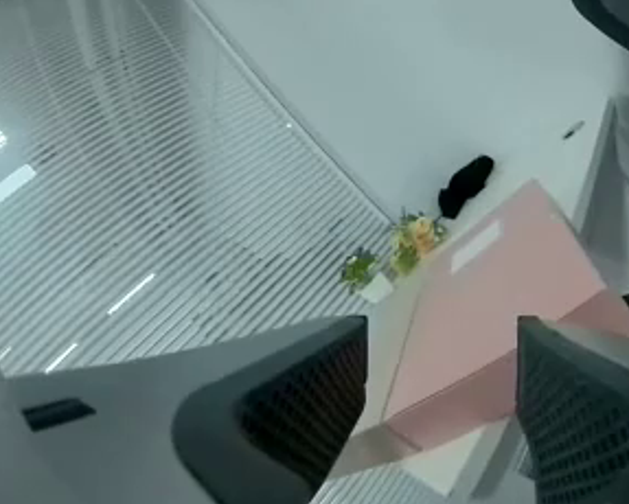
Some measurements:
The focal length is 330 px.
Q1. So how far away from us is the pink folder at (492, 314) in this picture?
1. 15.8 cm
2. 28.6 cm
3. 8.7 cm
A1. 2. 28.6 cm

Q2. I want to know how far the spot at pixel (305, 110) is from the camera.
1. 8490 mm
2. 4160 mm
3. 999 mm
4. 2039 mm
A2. 3. 999 mm

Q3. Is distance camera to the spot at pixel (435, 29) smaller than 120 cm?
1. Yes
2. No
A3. 1. Yes

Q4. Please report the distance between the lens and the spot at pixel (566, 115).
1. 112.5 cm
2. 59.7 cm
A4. 2. 59.7 cm

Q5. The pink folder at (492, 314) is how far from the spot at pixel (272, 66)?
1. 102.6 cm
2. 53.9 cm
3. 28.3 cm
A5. 1. 102.6 cm

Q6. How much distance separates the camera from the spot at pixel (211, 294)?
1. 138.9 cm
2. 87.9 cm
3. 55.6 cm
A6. 2. 87.9 cm

